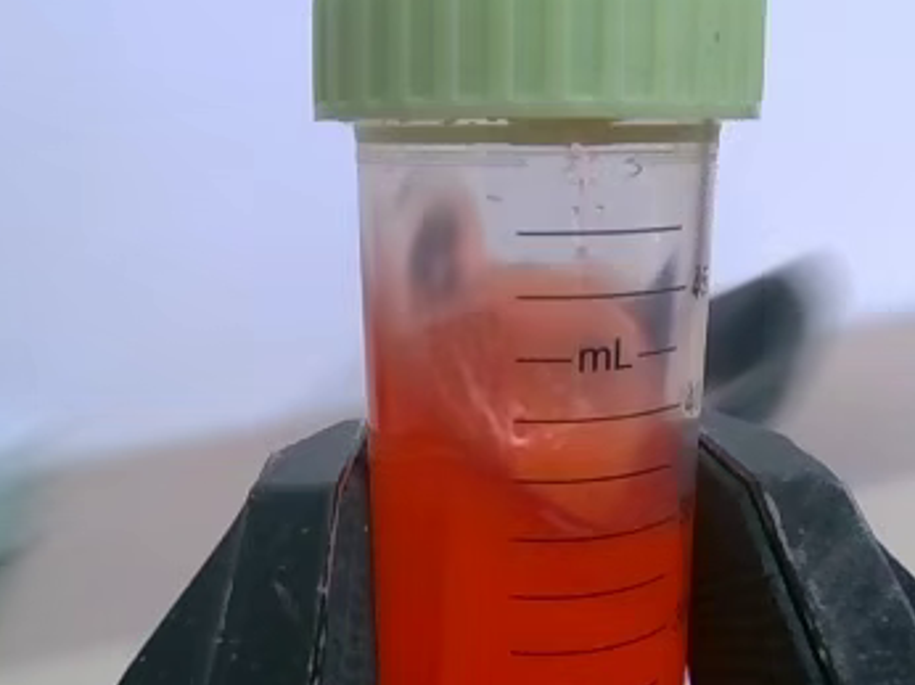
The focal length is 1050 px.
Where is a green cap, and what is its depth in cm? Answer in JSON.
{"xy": [479, 25], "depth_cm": 6.7}
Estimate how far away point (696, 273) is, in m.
0.079
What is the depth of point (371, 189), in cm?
7.8
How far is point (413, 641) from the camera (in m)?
0.084
